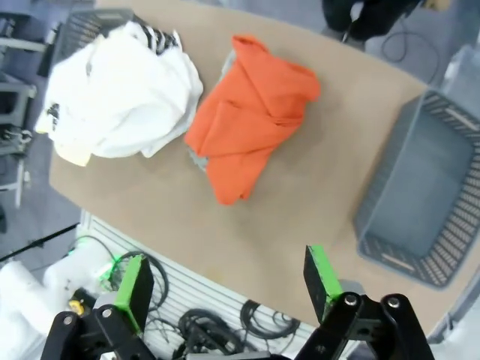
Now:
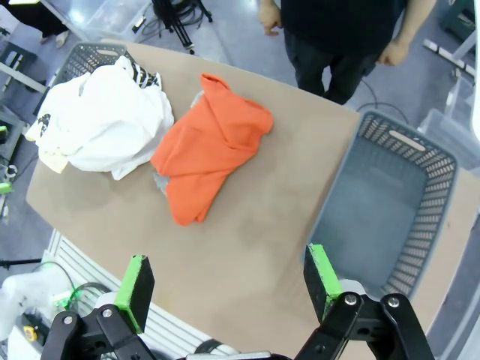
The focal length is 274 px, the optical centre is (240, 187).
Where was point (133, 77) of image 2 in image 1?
[147, 45]
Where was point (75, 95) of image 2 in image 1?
[83, 76]
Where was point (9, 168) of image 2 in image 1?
[22, 134]
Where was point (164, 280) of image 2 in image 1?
[208, 255]
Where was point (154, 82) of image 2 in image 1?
[172, 44]
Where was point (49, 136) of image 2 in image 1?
[63, 128]
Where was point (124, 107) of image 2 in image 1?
[145, 86]
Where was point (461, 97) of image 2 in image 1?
out of view
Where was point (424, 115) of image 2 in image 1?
[457, 49]
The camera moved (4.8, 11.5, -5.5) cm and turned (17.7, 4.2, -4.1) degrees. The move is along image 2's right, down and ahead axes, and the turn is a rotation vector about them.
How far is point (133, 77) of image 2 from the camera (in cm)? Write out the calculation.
Same point in image 1: (147, 45)
Lens distortion: too large to triangulate
Estimated depth ≈ 57.4 cm
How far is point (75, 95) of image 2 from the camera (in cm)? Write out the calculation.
Same point in image 1: (83, 76)
Lens distortion: too large to triangulate
Estimated depth ≈ 52.6 cm
